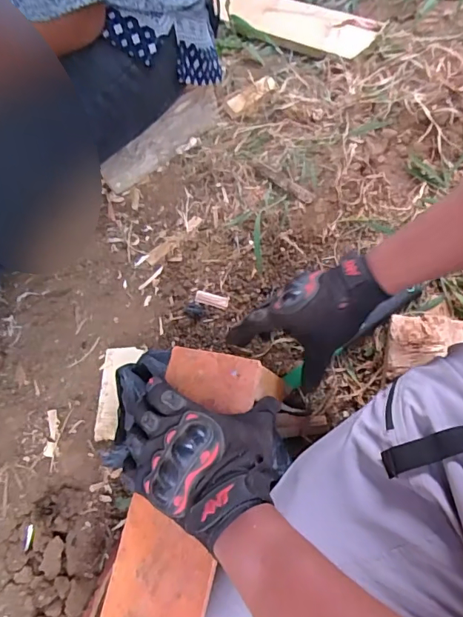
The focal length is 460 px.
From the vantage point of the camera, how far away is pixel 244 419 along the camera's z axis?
0.43 meters

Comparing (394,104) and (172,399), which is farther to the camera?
(394,104)

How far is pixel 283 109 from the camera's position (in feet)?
2.63

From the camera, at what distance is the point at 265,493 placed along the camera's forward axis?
1.178ft

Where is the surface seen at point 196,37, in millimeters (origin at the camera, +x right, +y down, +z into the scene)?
(-52, -409, 720)

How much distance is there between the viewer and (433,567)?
361 mm

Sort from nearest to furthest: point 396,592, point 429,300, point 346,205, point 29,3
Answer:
1. point 396,592
2. point 29,3
3. point 429,300
4. point 346,205

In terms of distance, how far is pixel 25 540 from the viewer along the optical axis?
23.22 inches

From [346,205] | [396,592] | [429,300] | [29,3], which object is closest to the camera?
[396,592]

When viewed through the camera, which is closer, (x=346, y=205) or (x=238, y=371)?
(x=238, y=371)

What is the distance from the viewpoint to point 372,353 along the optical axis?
647mm

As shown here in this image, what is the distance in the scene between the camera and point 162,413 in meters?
0.43

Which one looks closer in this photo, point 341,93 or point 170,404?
point 170,404

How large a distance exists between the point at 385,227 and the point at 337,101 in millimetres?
234

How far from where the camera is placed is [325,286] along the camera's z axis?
1.649 feet

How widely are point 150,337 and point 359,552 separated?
0.41m

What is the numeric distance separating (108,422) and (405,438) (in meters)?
0.40

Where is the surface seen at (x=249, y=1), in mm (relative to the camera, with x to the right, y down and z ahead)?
(36, -610, 946)

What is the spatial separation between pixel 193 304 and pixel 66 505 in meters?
0.32

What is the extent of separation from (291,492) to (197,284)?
1.156ft

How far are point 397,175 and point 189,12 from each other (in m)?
0.38

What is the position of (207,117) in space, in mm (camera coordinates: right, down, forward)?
(-43, -339, 841)

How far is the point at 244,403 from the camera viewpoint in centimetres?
44.5
